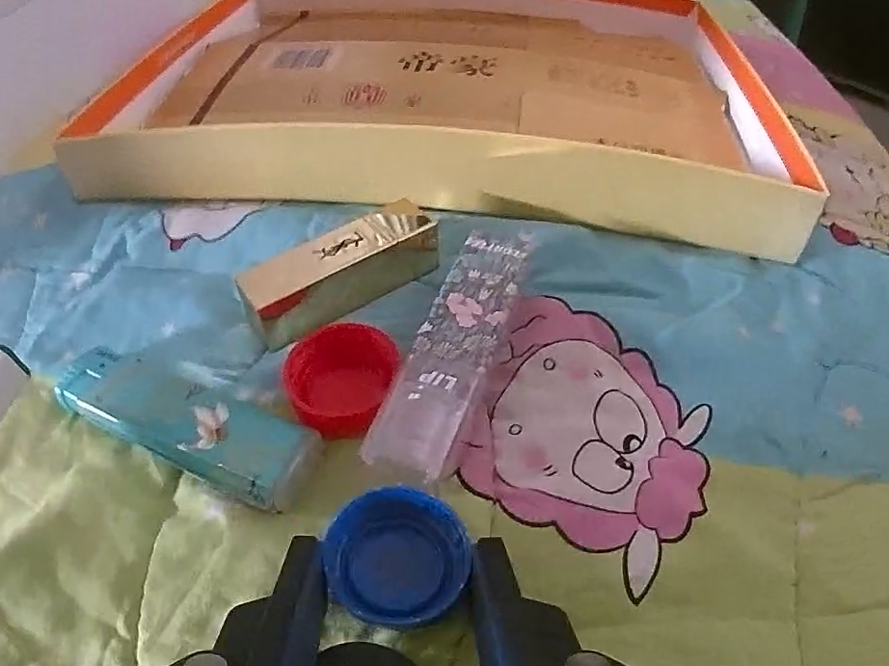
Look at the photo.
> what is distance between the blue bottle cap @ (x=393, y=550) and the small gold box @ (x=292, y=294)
0.077 meters
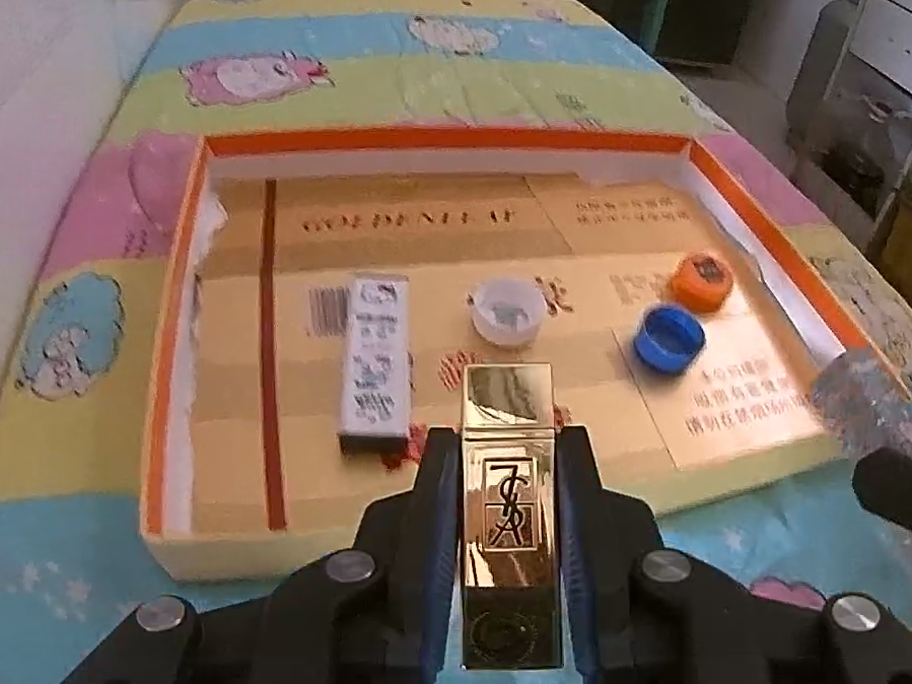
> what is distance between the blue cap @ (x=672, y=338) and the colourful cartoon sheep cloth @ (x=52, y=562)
0.267 meters
